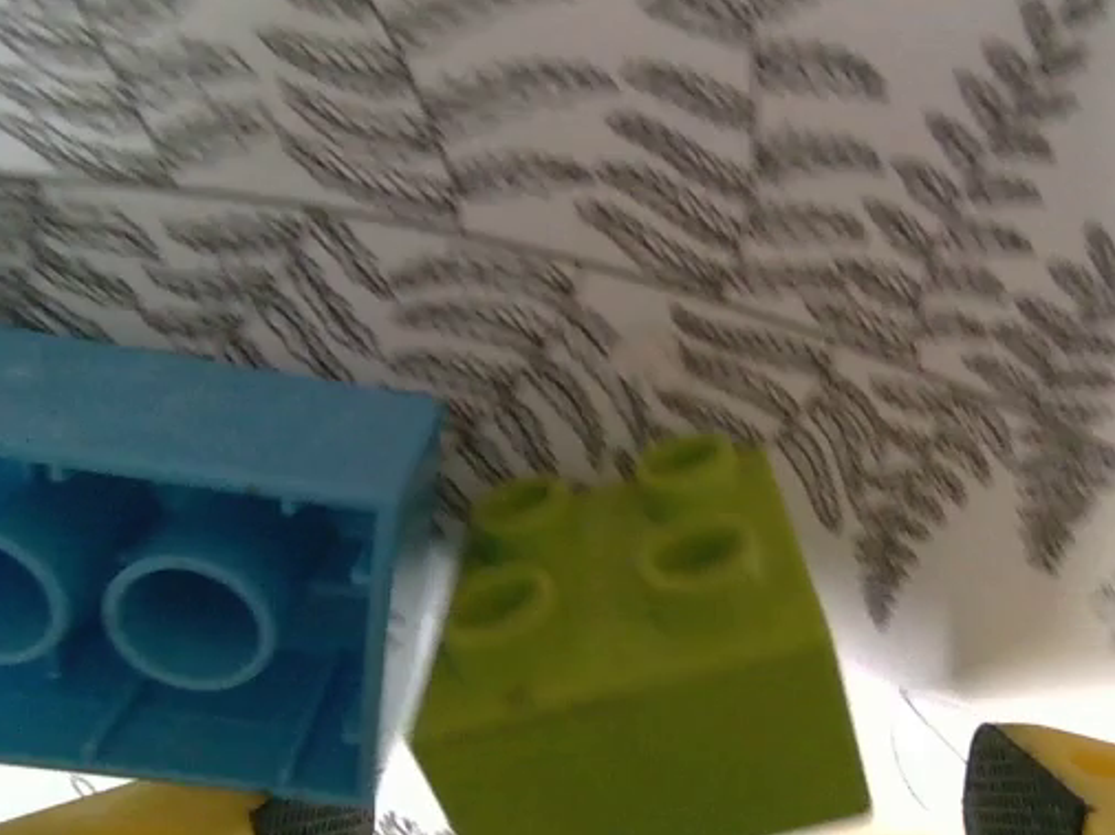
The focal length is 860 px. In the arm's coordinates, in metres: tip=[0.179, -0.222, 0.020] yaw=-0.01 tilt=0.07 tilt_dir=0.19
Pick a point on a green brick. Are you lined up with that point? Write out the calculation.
Green brick: pixel (633, 662)
Where the gripper would land: (661, 712)
Offset right in the image ~ -0.003 m
Offset up in the image ~ 0.031 m
Image right, in the arm's axes = (cos(yaw), sin(yaw)) = (cos(-0.01), sin(-0.01)) = (1.000, -0.010)
Image up, in the arm's axes = (-sin(yaw), cos(yaw)) = (0.010, 1.000)
Move = offset right * image right + offset up * image up = -0.003 * (1.000, -0.010) + 0.031 * (0.010, 1.000) = (-0.003, 0.031) m
Target = tip + move = (0.179, -0.222) + (-0.003, 0.031) = (0.176, -0.191) m
Distance to move = sqrt((-0.003)**2 + 0.031**2) = 0.031 m
Lined up (within 0.02 m)? 0.031 >= 0.02, so no
